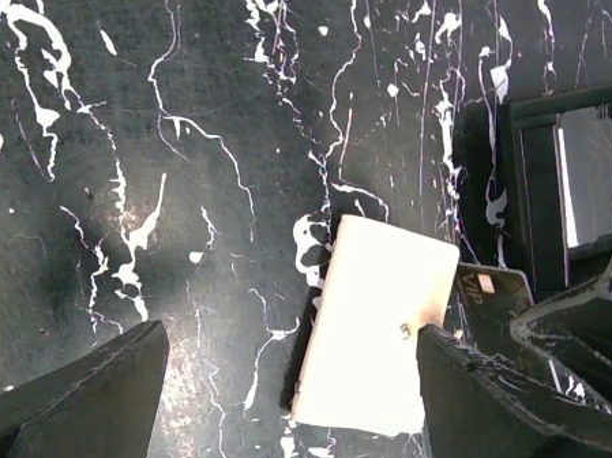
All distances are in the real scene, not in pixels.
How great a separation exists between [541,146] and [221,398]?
209 mm

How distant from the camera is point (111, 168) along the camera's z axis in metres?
0.220

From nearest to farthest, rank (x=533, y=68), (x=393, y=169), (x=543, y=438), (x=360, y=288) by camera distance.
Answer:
(x=543, y=438)
(x=360, y=288)
(x=393, y=169)
(x=533, y=68)

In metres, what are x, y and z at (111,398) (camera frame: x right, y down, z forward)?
(-0.039, 0.034, 0.102)

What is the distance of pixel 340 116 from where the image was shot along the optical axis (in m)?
0.271

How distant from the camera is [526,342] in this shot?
0.272m

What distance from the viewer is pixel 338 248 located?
26.2cm

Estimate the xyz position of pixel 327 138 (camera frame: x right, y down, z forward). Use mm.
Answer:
(11, -45, 268)

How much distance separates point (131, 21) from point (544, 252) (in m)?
0.237

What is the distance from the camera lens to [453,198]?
31.0 cm

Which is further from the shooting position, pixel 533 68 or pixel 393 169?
pixel 533 68

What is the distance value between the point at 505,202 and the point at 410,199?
0.074 m

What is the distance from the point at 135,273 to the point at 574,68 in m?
0.304

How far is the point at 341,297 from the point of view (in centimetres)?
25.9

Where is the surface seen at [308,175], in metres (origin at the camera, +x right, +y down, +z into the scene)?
(0.001, -0.026, 0.264)

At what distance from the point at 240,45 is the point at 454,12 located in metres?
0.132

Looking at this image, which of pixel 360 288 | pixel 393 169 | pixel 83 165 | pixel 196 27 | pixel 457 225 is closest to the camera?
pixel 83 165

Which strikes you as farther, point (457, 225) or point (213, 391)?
point (457, 225)

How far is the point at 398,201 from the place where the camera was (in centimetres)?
29.1

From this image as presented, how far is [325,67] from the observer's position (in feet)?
0.873

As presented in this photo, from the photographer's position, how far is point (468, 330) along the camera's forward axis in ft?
1.034

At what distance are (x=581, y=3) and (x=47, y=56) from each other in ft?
1.063

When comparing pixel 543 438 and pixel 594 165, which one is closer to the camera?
pixel 543 438
